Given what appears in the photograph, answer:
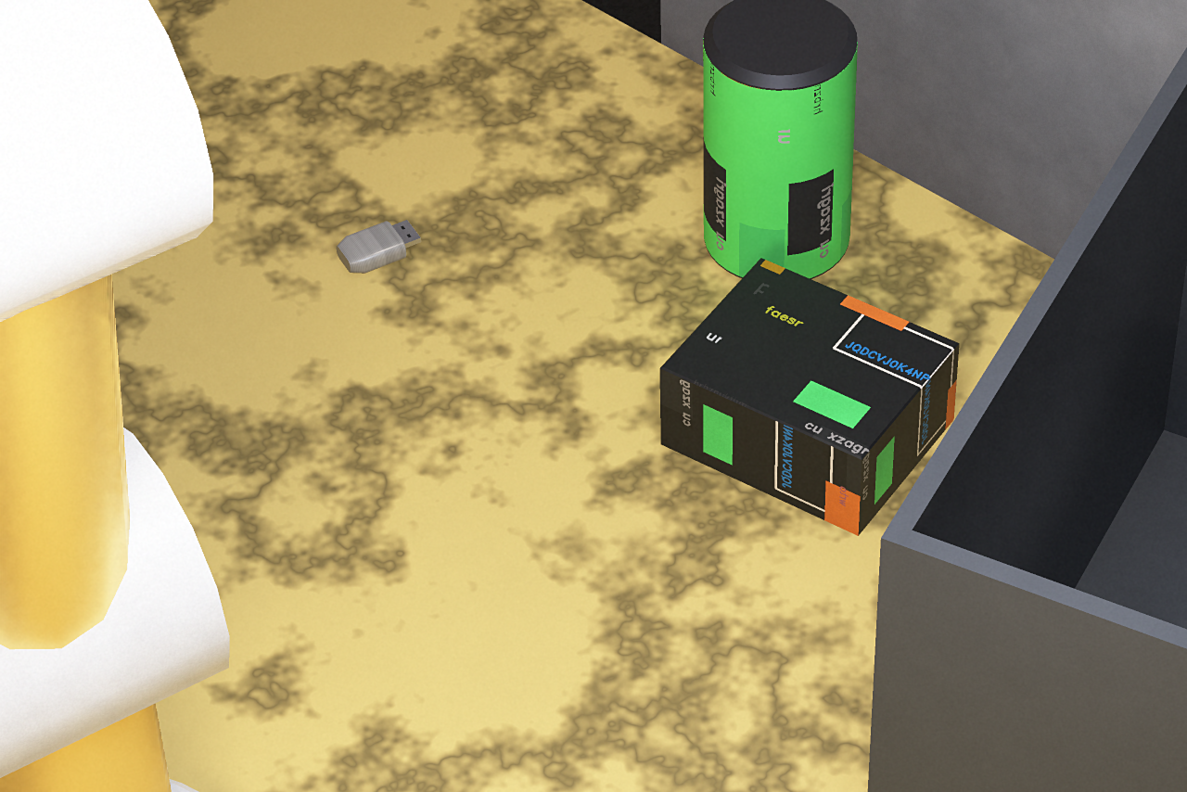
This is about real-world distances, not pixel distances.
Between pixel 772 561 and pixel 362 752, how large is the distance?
0.192 m

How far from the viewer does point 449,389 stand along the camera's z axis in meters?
1.481

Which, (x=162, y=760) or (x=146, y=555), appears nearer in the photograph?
(x=146, y=555)

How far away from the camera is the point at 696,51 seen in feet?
7.314

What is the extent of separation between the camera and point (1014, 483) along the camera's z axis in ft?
4.042

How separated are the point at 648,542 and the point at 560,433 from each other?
7.4 centimetres

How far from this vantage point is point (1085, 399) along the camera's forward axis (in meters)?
1.292

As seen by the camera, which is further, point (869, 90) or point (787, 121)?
point (869, 90)

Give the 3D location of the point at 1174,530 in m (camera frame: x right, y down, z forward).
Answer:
(0.240, 0.056, 1.409)

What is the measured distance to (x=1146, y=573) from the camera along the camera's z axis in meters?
1.393

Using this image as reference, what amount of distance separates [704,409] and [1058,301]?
251 millimetres

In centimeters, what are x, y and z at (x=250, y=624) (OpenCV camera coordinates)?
(-14.0, 9.3, 138.9)

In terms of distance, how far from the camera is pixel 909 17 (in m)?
2.063

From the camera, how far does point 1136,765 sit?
1.132 metres

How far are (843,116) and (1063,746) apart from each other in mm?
402

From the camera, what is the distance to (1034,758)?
1.156 meters

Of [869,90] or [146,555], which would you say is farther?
[869,90]
